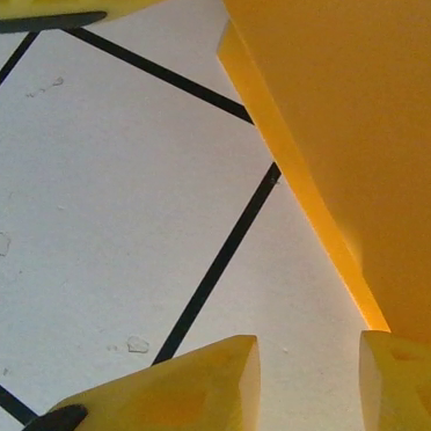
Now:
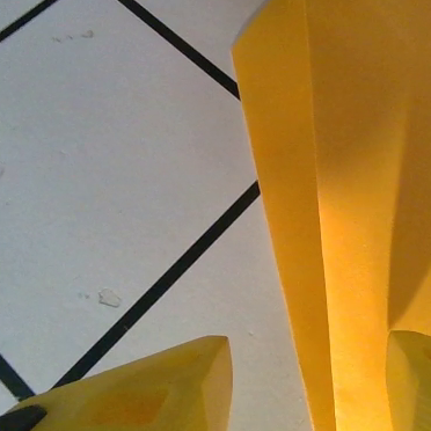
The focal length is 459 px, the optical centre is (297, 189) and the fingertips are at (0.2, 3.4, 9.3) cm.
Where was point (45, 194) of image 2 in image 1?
[54, 253]
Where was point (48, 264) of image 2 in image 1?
[71, 324]
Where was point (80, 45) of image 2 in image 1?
[53, 95]
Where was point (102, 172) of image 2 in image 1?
[103, 217]
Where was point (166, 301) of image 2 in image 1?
[193, 334]
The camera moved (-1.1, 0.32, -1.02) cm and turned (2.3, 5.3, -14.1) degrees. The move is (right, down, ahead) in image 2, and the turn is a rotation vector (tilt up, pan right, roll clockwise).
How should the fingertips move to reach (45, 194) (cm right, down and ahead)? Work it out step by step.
Same point in image 1: (54, 253)
Lens distortion: small
Corrected for the turn = (54, 253) rotated by (-2.3, -5.3, 14.1) degrees = (-15, 205)
Parallax in x = -15 - 45 = -60 px
Pixels from centre = -15 - 297 = -312 px
Depth = (focal length × move right - pixels from centre × move ahead) / parallax = (459 × (-1.1) - (-312) × (-1.02)) / (-60) = (-504.9 - 318.24) / (-60) = -823.14 / (-60) = 13.7 cm
Right of the camera = (x - centre x) × depth / focal length = (45 - 297) × 13.7 / 459 = -7.5 cm
Down from the camera = (y - centre y) × depth / focal length = (194 - 189) × 13.7 / 459 = 0.1 cm
From the fingertips = (right, down, depth) - fingertips = (-7.5, 0.1, 13.7) - (0.2, 3.4, 9.3) = (-7.7, -3.3, 4.4) cm
Between the fingers? no
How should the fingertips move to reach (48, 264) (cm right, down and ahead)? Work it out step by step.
Same point in image 1: (71, 324)
Lens distortion: small
Corrected for the turn = (71, 324) rotated by (-2.3, -5.3, 14.1) degrees = (-18, 283)
Parallax in x = -18 - 48 = -66 px
Pixels from centre = -18 - 297 = -315 px
Depth = (focal length × move right - pixels from centre × move ahead) / parallax = (459 × (-1.1) - (-315) × (-1.02)) / (-66) = (-504.9 - 321.3) / (-66) = -826.2 / (-66) = 12.5 cm
Right of the camera = (x - centre x) × depth / focal length = (48 - 297) × 12.5 / 459 = -6.8 cm
Down from the camera = (y - centre y) × depth / focal length = (264 - 189) × 12.5 / 459 = 2.0 cm
From the fingertips = (right, down, depth) - fingertips = (-6.8, 2.0, 12.5) - (0.2, 3.4, 9.3) = (-7.0, -1.4, 3.2) cm
Between the fingers? no
